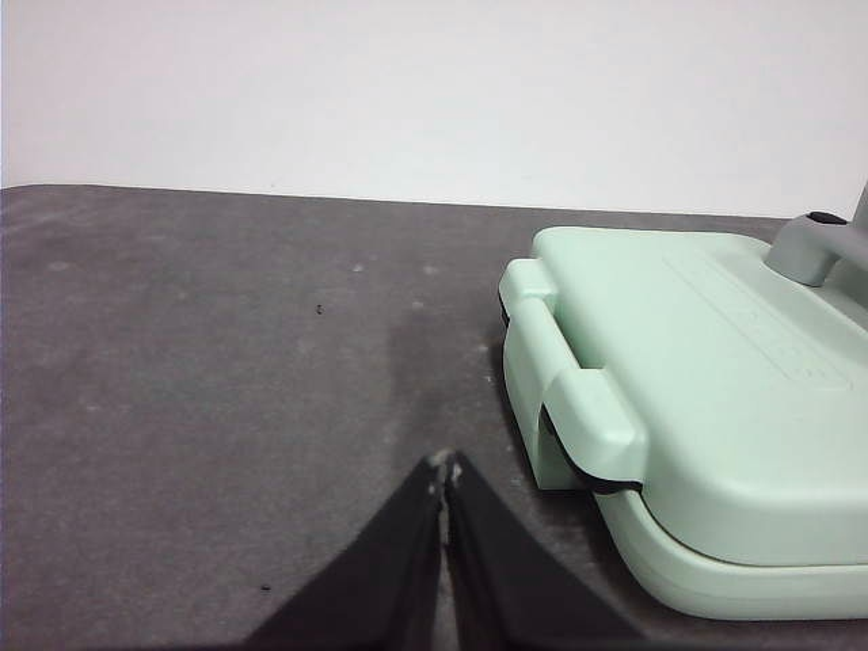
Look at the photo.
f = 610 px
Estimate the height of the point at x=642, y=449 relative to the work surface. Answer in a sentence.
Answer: Its height is 6.6 centimetres.
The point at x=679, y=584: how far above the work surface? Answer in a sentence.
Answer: It's 2.6 centimetres up.
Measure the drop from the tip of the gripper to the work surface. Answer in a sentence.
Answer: The tips are 12.5 centimetres up.
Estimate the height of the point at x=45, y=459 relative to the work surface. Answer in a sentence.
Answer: It's 0.0 centimetres up.
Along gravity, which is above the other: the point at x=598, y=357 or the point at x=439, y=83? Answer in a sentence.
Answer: It's the point at x=439, y=83.
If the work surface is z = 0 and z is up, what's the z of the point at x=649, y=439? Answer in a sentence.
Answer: Its height is 7.0 centimetres.
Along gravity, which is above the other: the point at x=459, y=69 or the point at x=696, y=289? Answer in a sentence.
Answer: It's the point at x=459, y=69.
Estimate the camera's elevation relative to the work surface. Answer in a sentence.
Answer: The camera is at 21.0 centimetres.
